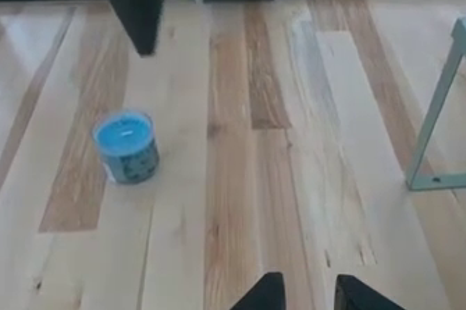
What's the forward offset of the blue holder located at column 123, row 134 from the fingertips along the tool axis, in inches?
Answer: Approx. 11.1 inches.
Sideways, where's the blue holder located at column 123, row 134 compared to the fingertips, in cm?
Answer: 13.3 centimetres left.
